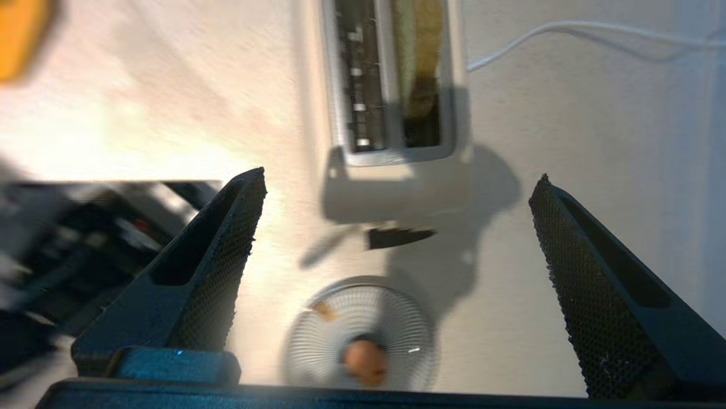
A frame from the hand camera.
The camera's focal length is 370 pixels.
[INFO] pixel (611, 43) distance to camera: 46.7 cm
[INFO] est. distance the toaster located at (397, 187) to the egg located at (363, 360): 22.3 cm
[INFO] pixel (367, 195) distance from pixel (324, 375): 24.3 cm
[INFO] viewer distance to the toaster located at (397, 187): 26.5 cm
